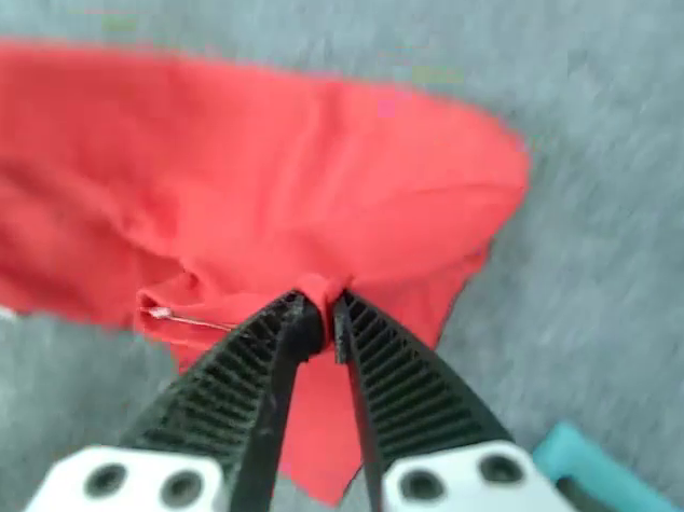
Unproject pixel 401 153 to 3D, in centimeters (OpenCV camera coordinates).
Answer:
(3.2, -5.5, 26.3)

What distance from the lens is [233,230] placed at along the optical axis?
0.27 m

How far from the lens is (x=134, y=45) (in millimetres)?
270

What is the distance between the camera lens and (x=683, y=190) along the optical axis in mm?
274

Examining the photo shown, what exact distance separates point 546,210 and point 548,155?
30mm

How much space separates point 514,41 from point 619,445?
23.6cm

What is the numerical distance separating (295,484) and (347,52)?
24.8 cm

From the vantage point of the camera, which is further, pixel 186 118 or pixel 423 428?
pixel 186 118

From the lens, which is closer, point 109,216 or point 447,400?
point 447,400

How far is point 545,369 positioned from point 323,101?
19.4cm

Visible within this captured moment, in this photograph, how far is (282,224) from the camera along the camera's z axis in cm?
26.8

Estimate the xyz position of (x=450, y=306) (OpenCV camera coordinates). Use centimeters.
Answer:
(6.1, 2.9, 27.7)

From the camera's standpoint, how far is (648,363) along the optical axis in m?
0.28

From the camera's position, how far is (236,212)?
0.27m

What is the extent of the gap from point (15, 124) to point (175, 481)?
248 mm

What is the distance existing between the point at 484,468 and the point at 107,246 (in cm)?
24.8

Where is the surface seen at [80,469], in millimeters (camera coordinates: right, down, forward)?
(-40, 33, 75)

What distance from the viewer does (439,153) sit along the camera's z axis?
25.8 cm

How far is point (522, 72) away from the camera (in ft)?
0.88

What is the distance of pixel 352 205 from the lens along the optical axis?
263 millimetres

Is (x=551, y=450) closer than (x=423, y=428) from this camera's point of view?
No
